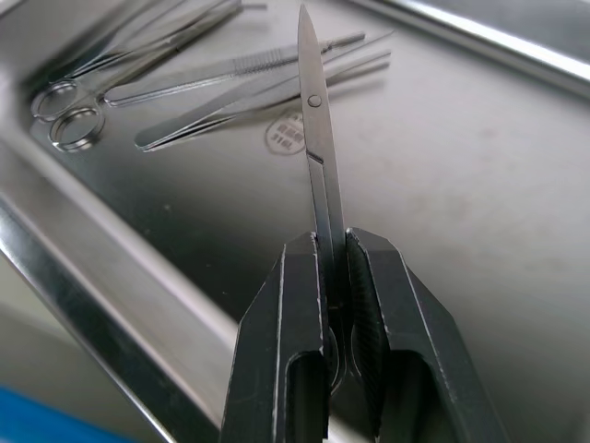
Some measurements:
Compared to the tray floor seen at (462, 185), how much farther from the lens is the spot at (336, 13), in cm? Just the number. 5.0
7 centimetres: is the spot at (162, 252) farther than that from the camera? Yes
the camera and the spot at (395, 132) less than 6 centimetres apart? No
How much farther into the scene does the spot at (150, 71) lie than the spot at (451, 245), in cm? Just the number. 5.2
